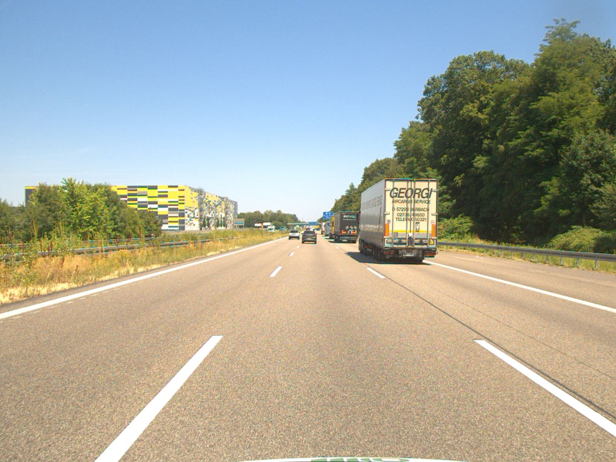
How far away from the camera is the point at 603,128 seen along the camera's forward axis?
67.5 meters

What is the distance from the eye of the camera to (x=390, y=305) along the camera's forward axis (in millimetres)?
12743

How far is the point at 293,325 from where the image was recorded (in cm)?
986

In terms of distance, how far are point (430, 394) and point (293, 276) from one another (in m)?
14.4

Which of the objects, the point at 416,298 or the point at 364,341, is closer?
the point at 364,341

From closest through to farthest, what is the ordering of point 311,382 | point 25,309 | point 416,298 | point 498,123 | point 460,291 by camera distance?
point 311,382 → point 25,309 → point 416,298 → point 460,291 → point 498,123

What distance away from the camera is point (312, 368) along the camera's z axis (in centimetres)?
682

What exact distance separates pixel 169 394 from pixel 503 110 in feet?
259

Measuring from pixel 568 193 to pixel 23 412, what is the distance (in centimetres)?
6353

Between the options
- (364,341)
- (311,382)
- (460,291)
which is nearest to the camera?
(311,382)

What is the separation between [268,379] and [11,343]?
157 inches

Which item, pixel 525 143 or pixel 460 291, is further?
pixel 525 143

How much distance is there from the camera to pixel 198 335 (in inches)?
351

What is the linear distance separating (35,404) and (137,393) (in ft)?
2.76

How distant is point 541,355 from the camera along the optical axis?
758cm

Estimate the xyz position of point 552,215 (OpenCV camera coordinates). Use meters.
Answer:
(27.09, -1.63, 67.98)

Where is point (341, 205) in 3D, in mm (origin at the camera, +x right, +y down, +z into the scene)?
(4315, -3165, 79795)

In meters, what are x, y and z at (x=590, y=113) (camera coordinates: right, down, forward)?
(30.09, -11.96, 65.38)

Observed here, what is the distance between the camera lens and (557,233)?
6703cm

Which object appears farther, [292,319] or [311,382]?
[292,319]

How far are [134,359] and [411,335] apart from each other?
12.9 ft

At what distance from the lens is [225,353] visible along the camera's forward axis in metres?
7.63

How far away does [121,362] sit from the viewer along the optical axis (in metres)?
7.12
